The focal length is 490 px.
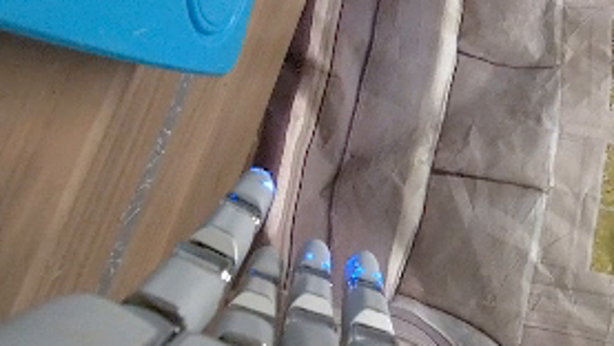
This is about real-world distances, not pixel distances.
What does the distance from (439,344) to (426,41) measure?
37.6 centimetres

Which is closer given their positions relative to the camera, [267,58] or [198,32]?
[198,32]

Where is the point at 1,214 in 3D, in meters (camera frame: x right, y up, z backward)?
(-0.118, -0.017, -0.208)

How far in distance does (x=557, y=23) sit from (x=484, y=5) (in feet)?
0.351

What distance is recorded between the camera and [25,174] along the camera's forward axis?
0.217m

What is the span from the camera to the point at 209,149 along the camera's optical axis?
457 millimetres

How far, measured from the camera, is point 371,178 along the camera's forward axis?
0.636 meters

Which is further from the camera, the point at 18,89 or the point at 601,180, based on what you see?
the point at 601,180

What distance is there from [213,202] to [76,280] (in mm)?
247

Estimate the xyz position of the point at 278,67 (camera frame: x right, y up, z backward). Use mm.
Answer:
(-30, 114, -631)

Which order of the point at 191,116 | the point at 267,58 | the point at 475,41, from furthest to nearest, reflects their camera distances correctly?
the point at 475,41 > the point at 267,58 > the point at 191,116

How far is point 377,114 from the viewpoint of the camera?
0.674 meters

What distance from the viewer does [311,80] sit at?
66.0 cm

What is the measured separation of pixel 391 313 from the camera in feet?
1.907

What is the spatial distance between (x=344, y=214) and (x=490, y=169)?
0.628ft

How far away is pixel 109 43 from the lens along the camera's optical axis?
169mm

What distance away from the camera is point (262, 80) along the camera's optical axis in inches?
22.46

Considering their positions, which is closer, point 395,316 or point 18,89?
point 18,89

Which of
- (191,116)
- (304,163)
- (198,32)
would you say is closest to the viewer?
(198,32)

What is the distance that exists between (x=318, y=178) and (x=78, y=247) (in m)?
0.389

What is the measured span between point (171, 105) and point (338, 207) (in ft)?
1.054

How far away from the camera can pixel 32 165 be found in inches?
8.62

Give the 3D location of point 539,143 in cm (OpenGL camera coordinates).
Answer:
(29.5, 3.5, -60.1)
